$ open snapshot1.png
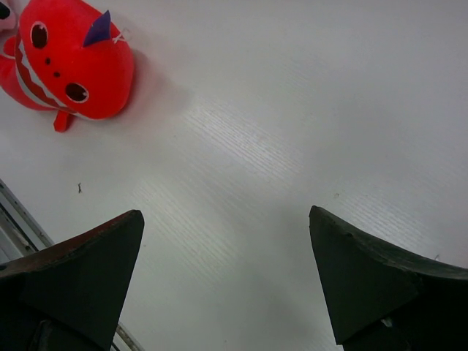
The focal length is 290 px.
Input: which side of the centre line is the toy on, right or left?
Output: Left
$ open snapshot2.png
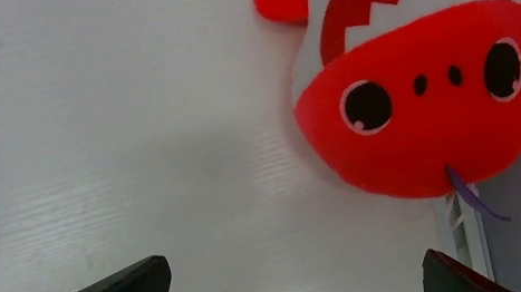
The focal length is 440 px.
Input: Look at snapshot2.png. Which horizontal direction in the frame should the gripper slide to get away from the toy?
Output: Left
